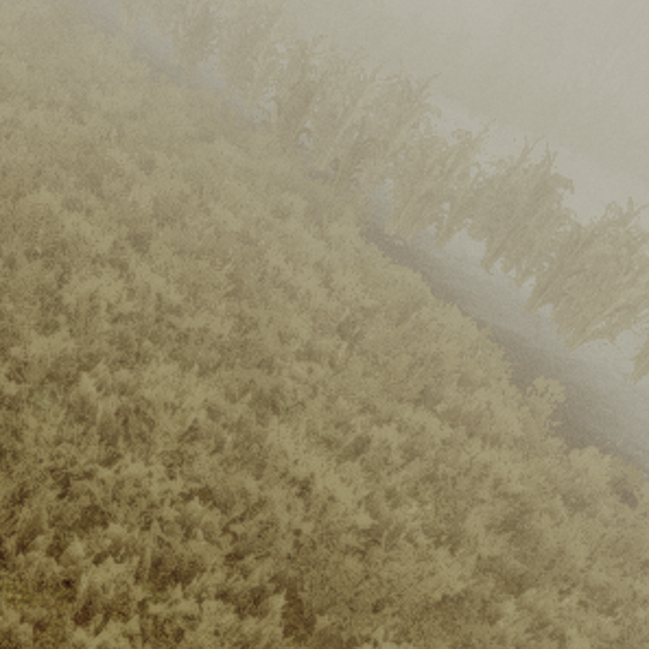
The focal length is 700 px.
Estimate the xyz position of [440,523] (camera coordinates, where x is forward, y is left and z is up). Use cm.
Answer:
(636, -98, -179)

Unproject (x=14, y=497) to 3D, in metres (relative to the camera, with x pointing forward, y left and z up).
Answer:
(4.18, 2.01, -1.12)

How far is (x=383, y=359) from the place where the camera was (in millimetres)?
7333

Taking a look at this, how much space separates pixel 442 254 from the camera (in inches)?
485

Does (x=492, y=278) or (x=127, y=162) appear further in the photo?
(x=492, y=278)

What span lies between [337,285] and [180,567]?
4.52 metres

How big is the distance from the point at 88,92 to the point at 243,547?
7.38 meters

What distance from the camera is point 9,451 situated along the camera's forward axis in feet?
15.1

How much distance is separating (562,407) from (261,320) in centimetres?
461

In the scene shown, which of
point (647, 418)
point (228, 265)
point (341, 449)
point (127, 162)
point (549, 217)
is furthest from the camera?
point (549, 217)

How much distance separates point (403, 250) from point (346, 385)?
505cm

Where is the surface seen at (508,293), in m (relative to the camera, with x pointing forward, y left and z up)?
(12.18, -2.86, 0.43)

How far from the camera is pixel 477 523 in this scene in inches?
231

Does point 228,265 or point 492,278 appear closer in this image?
point 228,265

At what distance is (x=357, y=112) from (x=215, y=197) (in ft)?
15.3

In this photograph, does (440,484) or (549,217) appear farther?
(549,217)

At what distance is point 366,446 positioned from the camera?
21.9ft

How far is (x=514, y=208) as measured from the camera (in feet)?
38.9

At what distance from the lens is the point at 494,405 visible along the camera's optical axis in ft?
25.2

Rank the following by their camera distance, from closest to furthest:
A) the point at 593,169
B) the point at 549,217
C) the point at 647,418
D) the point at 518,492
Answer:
the point at 518,492 < the point at 647,418 < the point at 549,217 < the point at 593,169

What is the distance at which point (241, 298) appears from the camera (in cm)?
777

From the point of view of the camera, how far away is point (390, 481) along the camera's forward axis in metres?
6.23

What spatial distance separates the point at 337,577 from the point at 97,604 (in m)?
1.53
